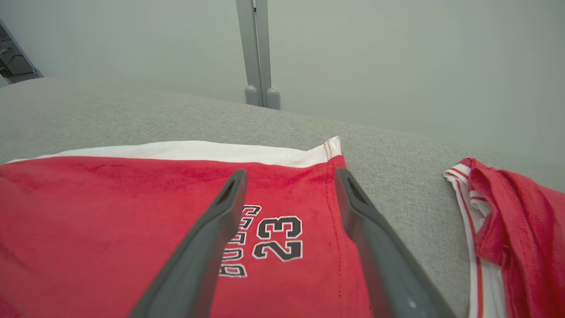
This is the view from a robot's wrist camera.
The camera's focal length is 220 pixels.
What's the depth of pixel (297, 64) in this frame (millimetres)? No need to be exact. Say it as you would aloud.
five hundred sixty-three millimetres

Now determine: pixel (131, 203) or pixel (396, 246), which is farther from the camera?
pixel (131, 203)

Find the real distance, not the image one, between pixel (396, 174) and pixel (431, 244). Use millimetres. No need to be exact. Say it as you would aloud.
seventy-two millimetres

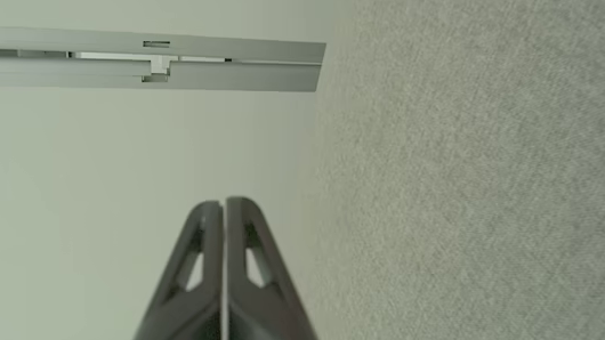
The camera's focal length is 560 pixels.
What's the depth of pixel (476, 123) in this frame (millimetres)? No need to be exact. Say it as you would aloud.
two hundred thirty-one millimetres

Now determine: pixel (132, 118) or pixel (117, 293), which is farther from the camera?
pixel (117, 293)

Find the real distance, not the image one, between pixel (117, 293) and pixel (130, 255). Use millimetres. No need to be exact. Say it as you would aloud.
ninety-four millimetres

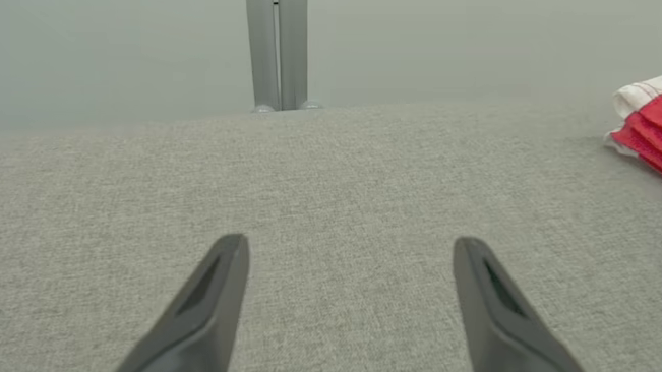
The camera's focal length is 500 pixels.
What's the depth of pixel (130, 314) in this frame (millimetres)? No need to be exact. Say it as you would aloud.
one hundred eighty-five millimetres

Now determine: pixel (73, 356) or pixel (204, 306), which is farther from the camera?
pixel (73, 356)

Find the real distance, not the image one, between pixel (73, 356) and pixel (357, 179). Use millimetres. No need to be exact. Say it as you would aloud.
one hundred sixty millimetres

